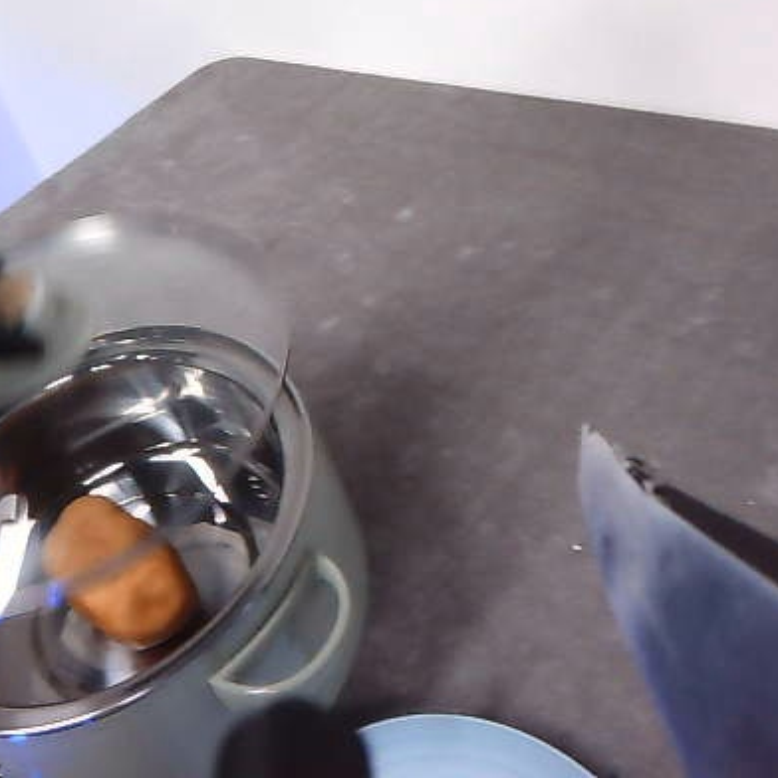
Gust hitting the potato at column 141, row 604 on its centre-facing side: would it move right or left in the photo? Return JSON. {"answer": "left"}
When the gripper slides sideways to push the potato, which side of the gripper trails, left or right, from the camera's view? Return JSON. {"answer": "right"}
